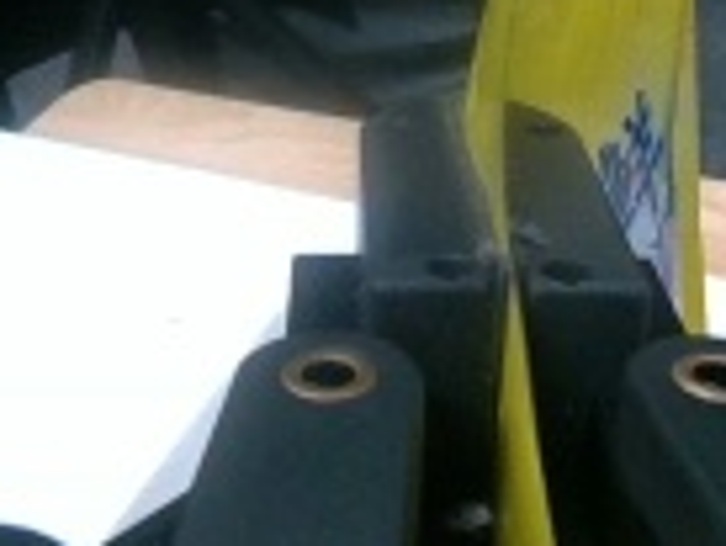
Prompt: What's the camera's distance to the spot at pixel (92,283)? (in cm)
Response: 47.2 cm

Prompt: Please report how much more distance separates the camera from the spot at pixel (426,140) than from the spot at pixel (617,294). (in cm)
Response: 2.7 cm

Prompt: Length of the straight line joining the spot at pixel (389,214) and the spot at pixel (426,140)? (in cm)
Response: 2.0 cm

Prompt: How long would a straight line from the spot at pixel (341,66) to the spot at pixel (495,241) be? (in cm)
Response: 152.4 cm

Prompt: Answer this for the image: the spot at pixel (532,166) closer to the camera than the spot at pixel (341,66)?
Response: Yep

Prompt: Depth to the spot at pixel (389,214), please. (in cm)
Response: 9.1 cm

